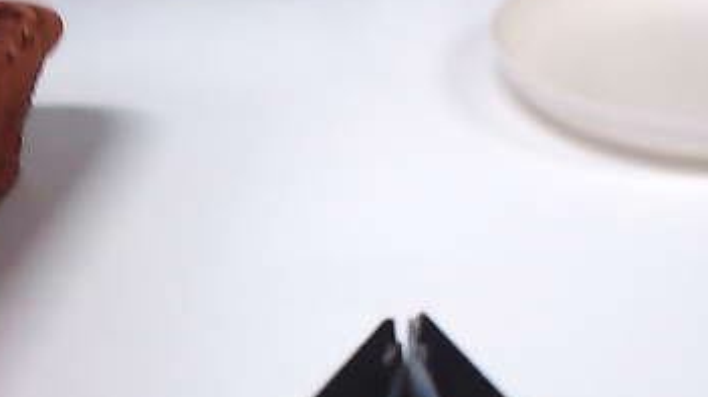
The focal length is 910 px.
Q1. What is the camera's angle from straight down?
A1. 56 degrees

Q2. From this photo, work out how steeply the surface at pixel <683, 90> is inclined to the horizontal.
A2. 1 degree

